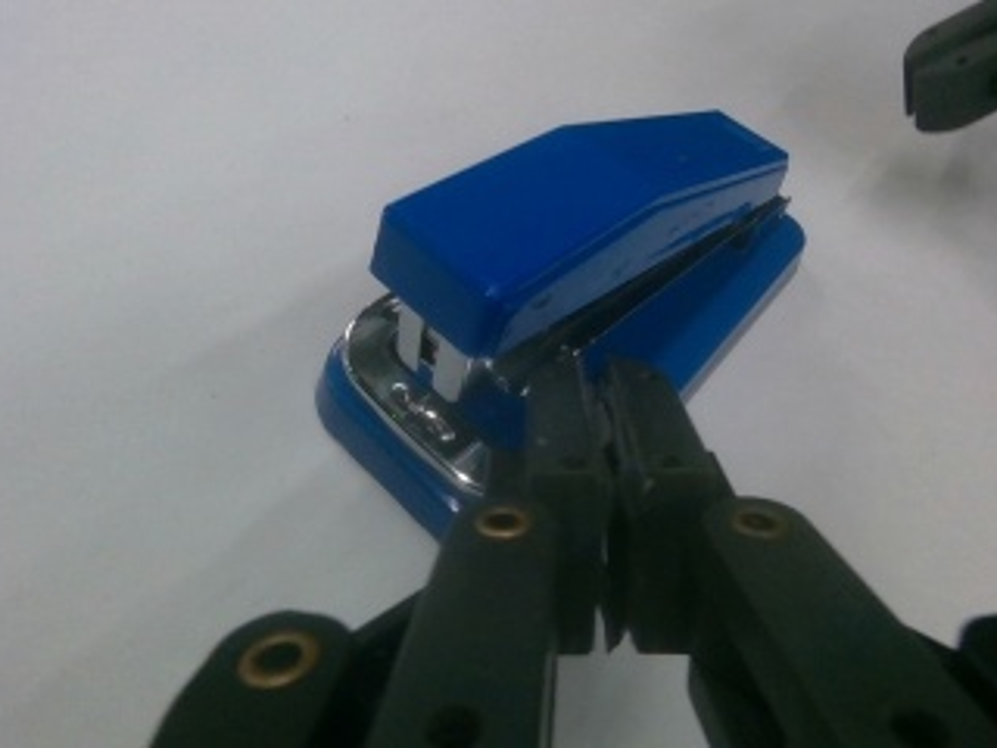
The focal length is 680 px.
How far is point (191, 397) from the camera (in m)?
0.134
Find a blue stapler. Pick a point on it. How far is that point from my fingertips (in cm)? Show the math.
Where the fingertips would meet: at (584, 419), depth ~ 11.4 cm
Blue stapler: at (605, 244), depth ~ 9.5 cm
Ahead = object depth - fingertip depth = 9.5 - 11.4 = -1.9 cm
Right of the fingertips ~ 0.1 cm
Down from the fingertips ~ -2.6 cm
Straight-line distance = sqrt(ahead**2 + right**2 + down**2) = sqrt((-1.9)**2 + 0.1**2 + (-2.6)**2) = 3.2 cm
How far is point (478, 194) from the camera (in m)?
0.100
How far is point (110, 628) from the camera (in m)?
0.107
